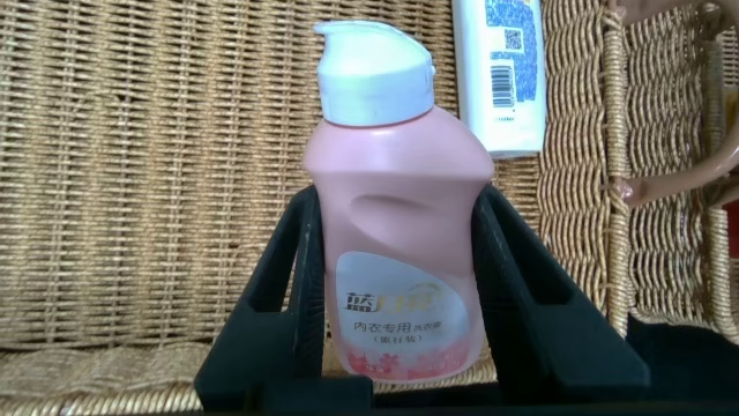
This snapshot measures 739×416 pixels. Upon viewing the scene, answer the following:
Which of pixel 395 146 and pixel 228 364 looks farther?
pixel 395 146

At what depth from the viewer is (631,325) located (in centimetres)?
29.1

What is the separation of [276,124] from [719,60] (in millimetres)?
285

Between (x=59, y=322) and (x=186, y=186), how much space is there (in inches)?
3.70

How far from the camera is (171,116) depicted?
0.211 meters

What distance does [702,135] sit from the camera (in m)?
0.246

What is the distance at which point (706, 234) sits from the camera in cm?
23.7

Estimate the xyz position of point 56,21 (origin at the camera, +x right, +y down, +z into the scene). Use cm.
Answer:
(-16.6, -10.0, 20.0)

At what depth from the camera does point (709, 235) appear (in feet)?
0.771

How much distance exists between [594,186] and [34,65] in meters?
0.323

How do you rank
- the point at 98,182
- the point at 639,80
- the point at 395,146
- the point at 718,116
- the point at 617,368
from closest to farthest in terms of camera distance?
the point at 617,368 < the point at 395,146 < the point at 98,182 < the point at 718,116 < the point at 639,80

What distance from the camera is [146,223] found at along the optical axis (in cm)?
20.4

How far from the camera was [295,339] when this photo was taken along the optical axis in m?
0.072

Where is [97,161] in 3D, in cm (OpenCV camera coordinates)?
(-14.3, -2.5, 20.0)

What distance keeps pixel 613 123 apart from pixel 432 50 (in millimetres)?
121

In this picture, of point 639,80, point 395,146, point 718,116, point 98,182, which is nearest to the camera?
point 395,146

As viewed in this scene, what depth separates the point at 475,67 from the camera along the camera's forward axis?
23.8 cm

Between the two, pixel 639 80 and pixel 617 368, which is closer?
pixel 617 368

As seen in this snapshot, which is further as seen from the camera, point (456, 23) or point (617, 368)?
point (456, 23)

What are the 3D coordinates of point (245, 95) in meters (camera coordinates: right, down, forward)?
(-0.070, -0.066, 0.222)

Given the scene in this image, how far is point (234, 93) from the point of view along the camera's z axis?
0.220 m

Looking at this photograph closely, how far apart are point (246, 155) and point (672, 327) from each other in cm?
35.6
